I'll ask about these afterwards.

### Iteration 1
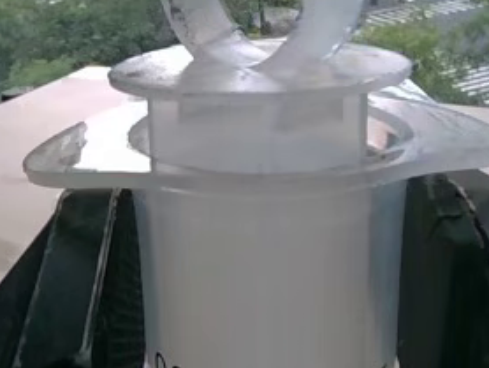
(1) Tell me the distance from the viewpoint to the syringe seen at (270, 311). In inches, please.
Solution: approximately 3.1 inches
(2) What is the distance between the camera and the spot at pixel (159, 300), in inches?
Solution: approximately 3.4 inches
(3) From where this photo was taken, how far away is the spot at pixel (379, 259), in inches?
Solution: approximately 3.2 inches
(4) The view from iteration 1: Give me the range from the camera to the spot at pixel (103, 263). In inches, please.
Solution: approximately 2.9 inches

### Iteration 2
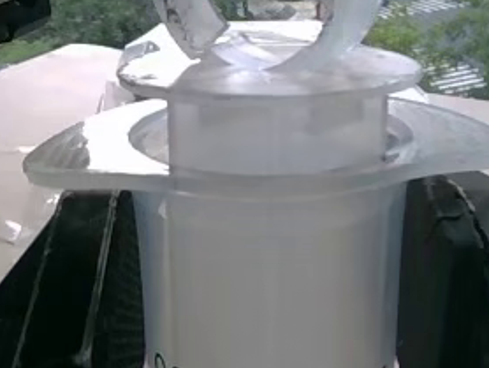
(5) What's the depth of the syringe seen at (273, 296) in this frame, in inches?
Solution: approximately 3.1 inches
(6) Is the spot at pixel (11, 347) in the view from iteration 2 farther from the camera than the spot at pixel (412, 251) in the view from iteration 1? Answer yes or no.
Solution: no

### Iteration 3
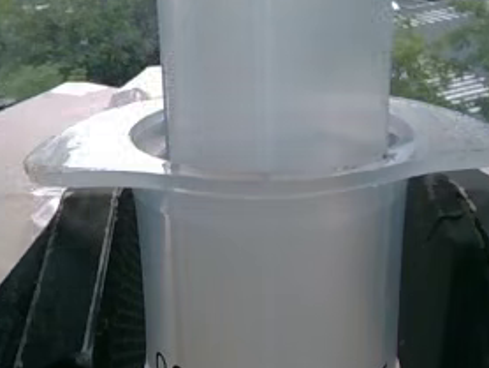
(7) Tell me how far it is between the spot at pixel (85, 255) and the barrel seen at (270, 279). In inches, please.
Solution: approximately 0.8 inches
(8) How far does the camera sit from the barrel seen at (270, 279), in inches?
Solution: approximately 3.2 inches
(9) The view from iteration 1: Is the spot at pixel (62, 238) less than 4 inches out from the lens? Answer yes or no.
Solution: yes

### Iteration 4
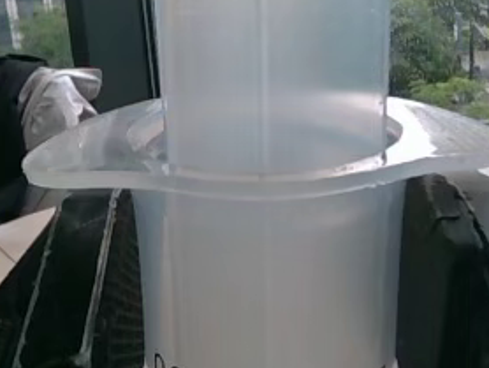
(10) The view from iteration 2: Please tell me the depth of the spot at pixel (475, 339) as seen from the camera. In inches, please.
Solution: approximately 2.8 inches
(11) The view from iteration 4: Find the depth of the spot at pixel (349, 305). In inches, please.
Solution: approximately 3.2 inches
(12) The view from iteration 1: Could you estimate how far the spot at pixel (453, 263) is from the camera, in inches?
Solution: approximately 2.9 inches
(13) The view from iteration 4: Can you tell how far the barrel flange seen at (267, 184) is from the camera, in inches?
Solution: approximately 3.0 inches
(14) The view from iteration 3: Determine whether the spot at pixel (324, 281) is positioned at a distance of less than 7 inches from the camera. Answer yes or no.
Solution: yes
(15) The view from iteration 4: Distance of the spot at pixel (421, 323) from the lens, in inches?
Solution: approximately 3.2 inches
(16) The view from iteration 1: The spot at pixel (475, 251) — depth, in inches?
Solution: approximately 2.8 inches
